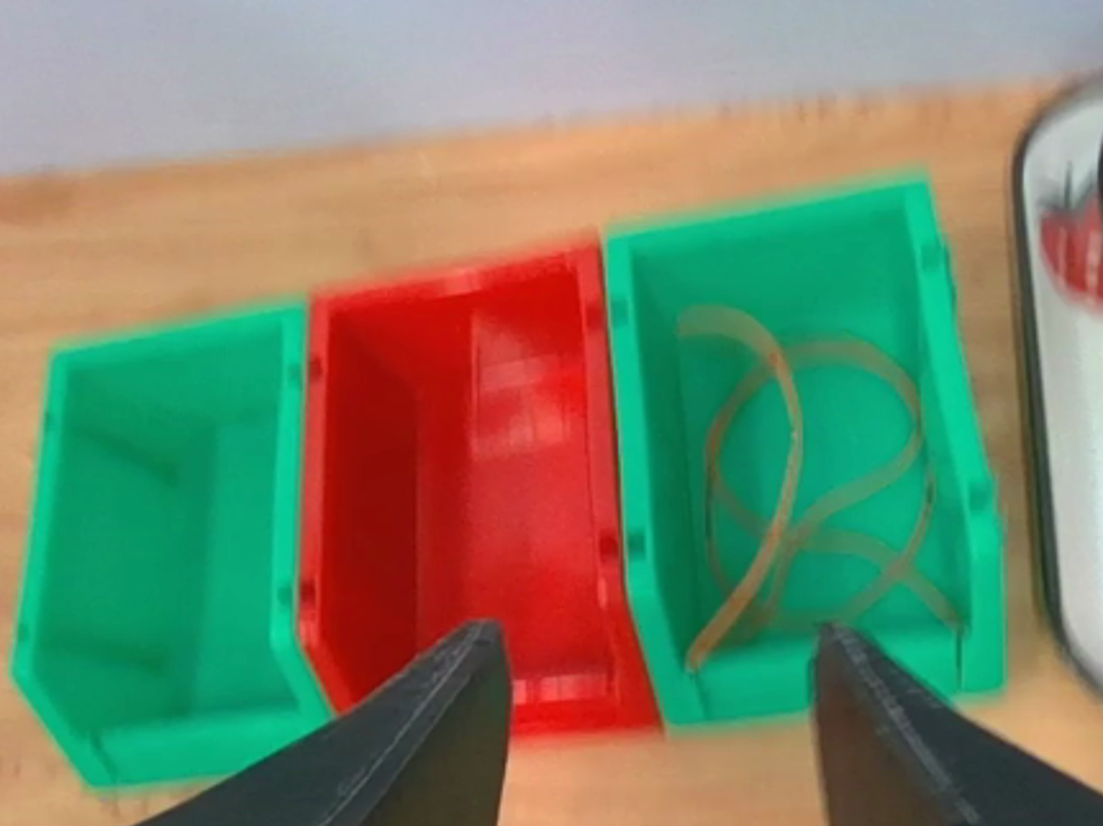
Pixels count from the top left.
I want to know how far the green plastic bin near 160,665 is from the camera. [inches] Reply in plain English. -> It's roughly 18.7 inches from the lens.
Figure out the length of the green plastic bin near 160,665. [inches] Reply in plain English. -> Roughly 7.1 inches.
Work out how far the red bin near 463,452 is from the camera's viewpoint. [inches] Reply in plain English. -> It's roughly 19.2 inches from the lens.
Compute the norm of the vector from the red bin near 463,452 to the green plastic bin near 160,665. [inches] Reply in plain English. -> roughly 6.3 inches
